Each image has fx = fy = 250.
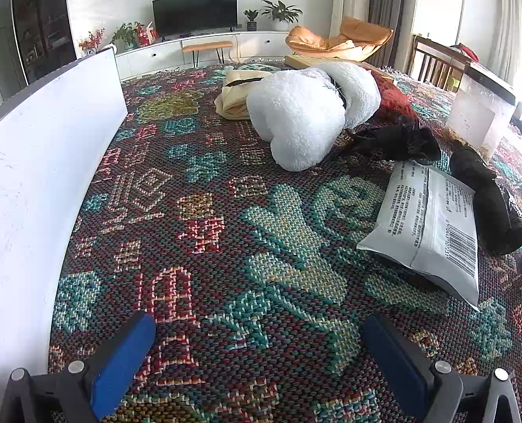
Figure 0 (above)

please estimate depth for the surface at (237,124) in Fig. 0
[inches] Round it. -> 9 inches
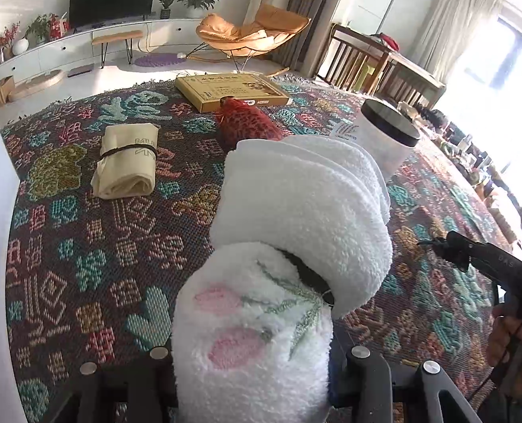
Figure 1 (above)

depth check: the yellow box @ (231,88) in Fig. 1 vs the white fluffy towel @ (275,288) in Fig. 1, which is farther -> the yellow box
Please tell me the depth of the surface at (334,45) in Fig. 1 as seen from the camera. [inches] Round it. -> 78 inches
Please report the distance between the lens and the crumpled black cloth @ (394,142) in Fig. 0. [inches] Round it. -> 6 inches
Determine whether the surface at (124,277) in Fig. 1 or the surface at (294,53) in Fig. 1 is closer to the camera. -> the surface at (124,277) in Fig. 1
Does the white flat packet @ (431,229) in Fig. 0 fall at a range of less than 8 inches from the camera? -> yes
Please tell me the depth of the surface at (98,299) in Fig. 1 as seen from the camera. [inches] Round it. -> 6 inches
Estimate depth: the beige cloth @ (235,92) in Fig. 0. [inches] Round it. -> 9 inches
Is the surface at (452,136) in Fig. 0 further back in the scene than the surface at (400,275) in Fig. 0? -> yes
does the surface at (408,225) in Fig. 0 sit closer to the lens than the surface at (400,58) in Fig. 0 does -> yes
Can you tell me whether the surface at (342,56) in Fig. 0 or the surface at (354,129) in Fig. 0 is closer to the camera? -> the surface at (354,129) in Fig. 0
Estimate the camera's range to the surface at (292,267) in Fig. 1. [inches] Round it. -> 3 inches
